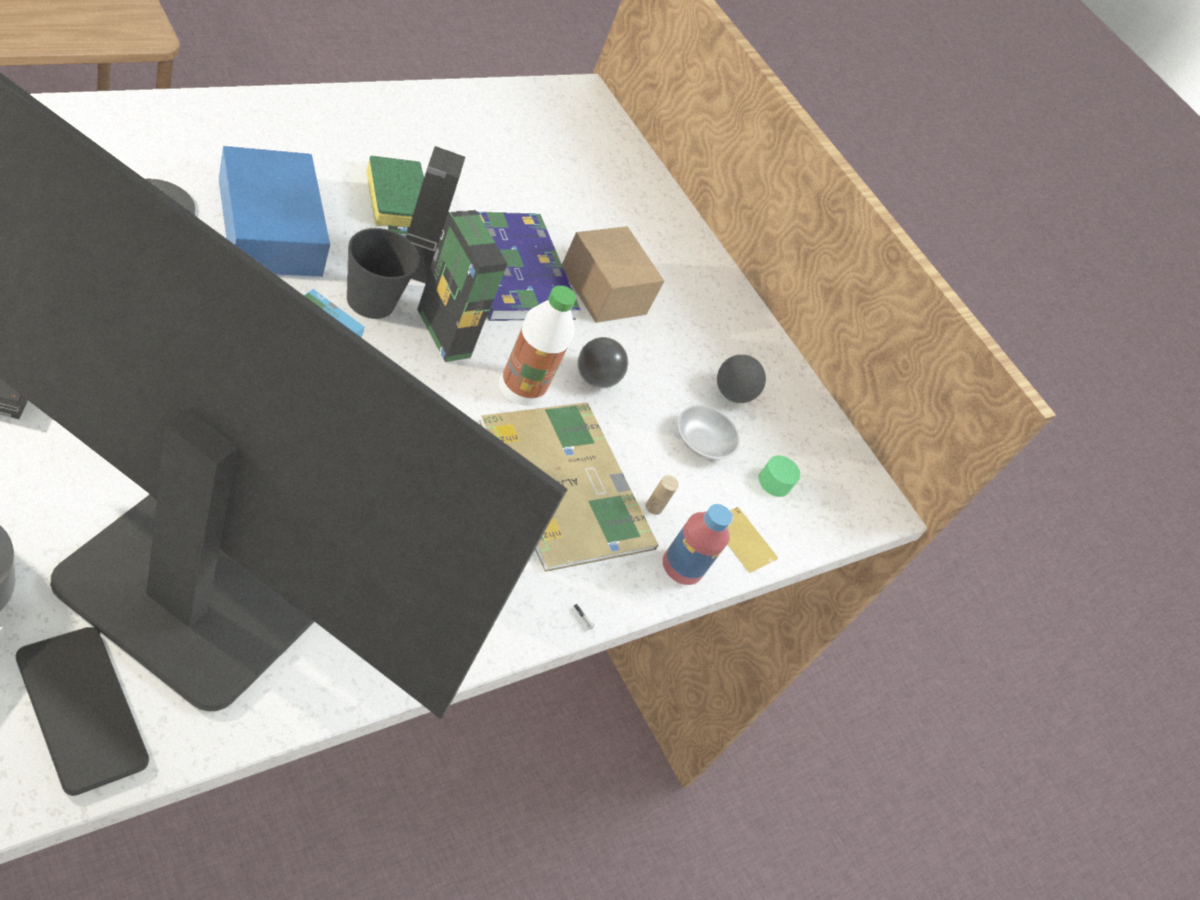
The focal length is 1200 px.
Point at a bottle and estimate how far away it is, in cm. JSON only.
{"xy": [539, 349], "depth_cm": 143.0}
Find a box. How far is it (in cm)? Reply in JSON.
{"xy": [611, 274], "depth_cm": 161.0}
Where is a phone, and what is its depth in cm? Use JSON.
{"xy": [81, 710], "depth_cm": 108.4}
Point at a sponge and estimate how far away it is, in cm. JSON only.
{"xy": [393, 189], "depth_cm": 162.8}
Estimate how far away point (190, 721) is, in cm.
112.0
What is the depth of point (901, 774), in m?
2.445
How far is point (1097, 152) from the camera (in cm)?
447.7
